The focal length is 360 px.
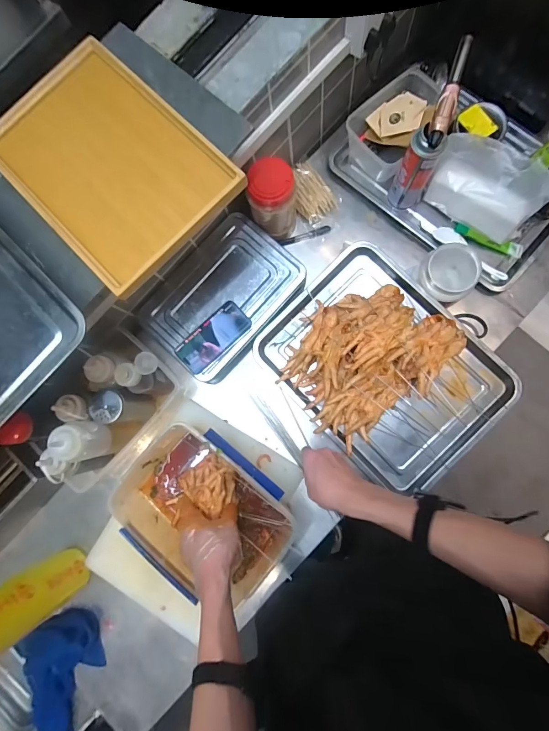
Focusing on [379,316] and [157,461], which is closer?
[379,316]

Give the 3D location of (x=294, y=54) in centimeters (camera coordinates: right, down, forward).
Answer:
(3.3, -51.7, 59.4)

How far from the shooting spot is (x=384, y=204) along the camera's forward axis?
2.637 ft

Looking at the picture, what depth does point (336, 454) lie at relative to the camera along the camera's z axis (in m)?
0.569

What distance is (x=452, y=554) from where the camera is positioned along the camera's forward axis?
1.413 ft

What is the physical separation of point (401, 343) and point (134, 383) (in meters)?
0.476

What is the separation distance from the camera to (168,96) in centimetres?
58.0

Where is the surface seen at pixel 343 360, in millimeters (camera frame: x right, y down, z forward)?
(130, -10, 678)

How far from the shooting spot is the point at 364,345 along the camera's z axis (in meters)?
0.638

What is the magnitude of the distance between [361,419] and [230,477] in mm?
271

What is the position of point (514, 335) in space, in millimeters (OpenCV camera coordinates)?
(1040, -131, 1547)

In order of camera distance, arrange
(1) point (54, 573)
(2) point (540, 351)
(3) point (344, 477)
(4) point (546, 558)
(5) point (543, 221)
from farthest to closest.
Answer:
(2) point (540, 351) > (5) point (543, 221) > (1) point (54, 573) > (3) point (344, 477) > (4) point (546, 558)

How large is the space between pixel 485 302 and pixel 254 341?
19.46 inches

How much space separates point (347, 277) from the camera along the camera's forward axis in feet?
2.382

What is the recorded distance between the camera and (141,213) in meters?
0.537

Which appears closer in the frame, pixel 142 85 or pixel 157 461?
pixel 142 85

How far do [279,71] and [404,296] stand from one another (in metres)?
0.443

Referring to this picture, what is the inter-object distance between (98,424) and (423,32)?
111.3cm

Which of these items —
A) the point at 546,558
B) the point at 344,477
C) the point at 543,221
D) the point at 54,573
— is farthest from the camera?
the point at 543,221

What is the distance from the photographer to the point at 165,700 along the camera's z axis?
699 mm

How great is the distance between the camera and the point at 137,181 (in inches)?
21.50

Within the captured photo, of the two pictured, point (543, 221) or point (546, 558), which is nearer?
point (546, 558)

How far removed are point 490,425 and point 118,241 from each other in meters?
0.703
